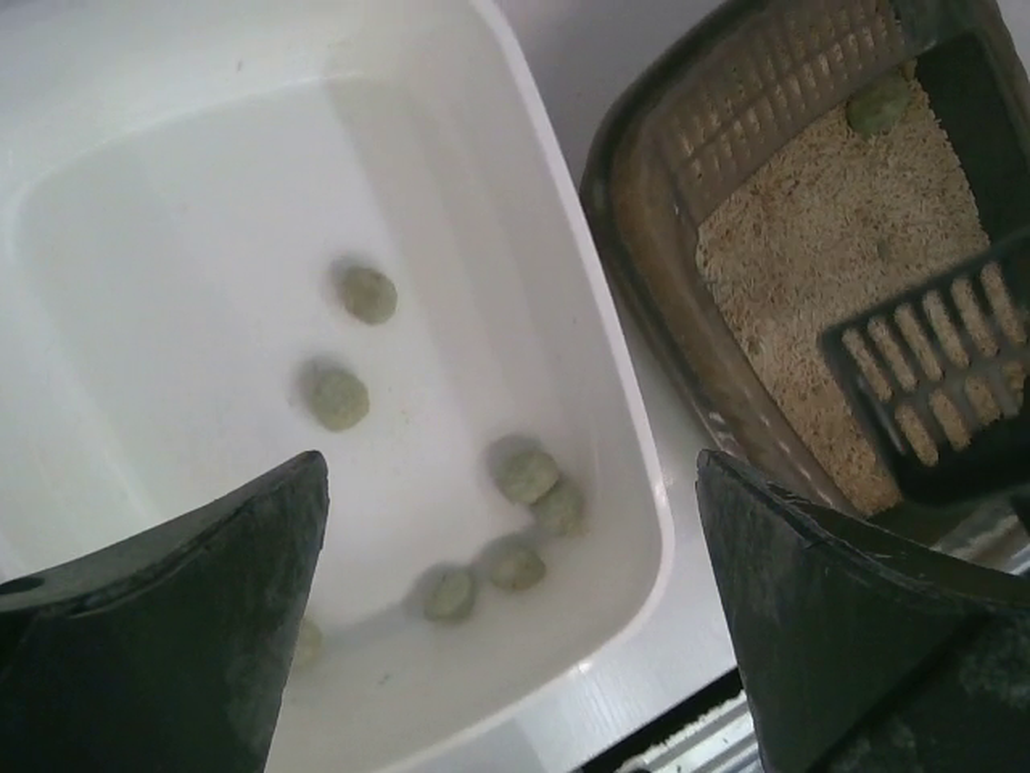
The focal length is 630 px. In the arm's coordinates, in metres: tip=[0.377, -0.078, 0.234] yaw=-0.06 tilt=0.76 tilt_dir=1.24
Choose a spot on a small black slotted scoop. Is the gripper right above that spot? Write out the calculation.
Small black slotted scoop: pixel (906, 347)
Where the gripper would land: (420, 366)
Offset right in the picture: about 0.195 m
Offset up in the picture: about 0.017 m
Picture right, in the arm's axes = (cos(yaw), sin(yaw)) = (cos(-0.06), sin(-0.06)) = (0.998, -0.060)
Picture up, in the arm's axes = (-sin(yaw), cos(yaw)) = (0.060, 0.998)
Move = offset right * picture right + offset up * picture up = 0.195 * (0.998, -0.060) + 0.017 * (0.060, 0.998) = (0.196, 0.005) m
New position = tip + move = (0.377, -0.078) + (0.196, 0.005) = (0.573, -0.073) m
Distance to move = sqrt(0.196^2 + 0.005^2) = 0.196 m
Lined up (within 0.02 m)? 0.196 >= 0.02, so no
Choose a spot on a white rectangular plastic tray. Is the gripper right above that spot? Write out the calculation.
White rectangular plastic tray: pixel (201, 152)
Where the gripper would land: (420, 366)
Offset right in the picture: about -0.106 m
Offset up in the picture: about 0.112 m
Picture right, in the arm's axes = (cos(yaw), sin(yaw)) = (cos(-0.06), sin(-0.06)) = (0.998, -0.060)
Picture up, in the arm's axes = (-sin(yaw), cos(yaw)) = (0.060, 0.998)
Move = offset right * picture right + offset up * picture up = -0.106 * (0.998, -0.060) + 0.112 * (0.060, 0.998) = (-0.099, 0.118) m
New position = tip + move = (0.377, -0.078) + (-0.099, 0.118) = (0.278, 0.040) m
Distance to move = sqrt((-0.099)^2 + 0.118^2) = 0.154 m
Lined up (within 0.02 m)? 0.154 >= 0.02, so no
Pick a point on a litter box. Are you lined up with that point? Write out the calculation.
Litter box: pixel (763, 68)
Where the gripper would land: (420, 366)
Offset right in the picture: about 0.166 m
Offset up in the picture: about 0.150 m
Picture right, in the arm's axes = (cos(yaw), sin(yaw)) = (cos(-0.06), sin(-0.06)) = (0.998, -0.060)
Picture up, in the arm's axes = (-sin(yaw), cos(yaw)) = (0.060, 0.998)
Move = offset right * picture right + offset up * picture up = 0.166 * (0.998, -0.060) + 0.150 * (0.060, 0.998) = (0.175, 0.140) m
New position = tip + move = (0.377, -0.078) + (0.175, 0.140) = (0.552, 0.062) m
Distance to move = sqrt(0.175^2 + 0.140^2) = 0.224 m
Lined up (within 0.02 m)? 0.224 >= 0.02, so no
